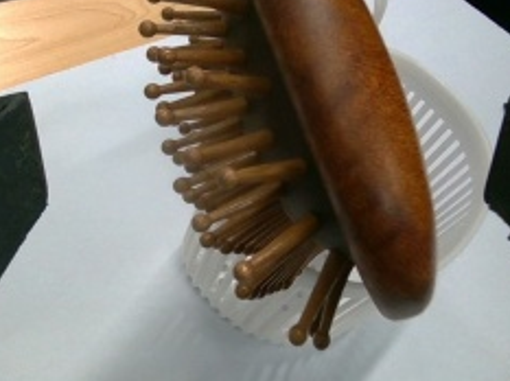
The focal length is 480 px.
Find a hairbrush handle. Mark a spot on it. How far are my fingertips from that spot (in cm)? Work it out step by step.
Where the fingertips would meet: at (255, 137), depth ≈ 10.8 cm
Hairbrush handle: at (314, 14), depth ≈ 6.3 cm
Ahead = object depth - fingertip depth = 6.3 - 10.8 = -4.5 cm
Right of the fingertips ≈ 0.6 cm
Down from the fingertips ≈ -1.5 cm
Straight-line distance = √(ahead² + right² + down²) = √((-4.5)² + 0.6² + (-1.5)²) = 4.8 cm
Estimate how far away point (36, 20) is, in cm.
35.0
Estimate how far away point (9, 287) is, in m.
0.213
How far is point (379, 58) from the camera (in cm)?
6.4
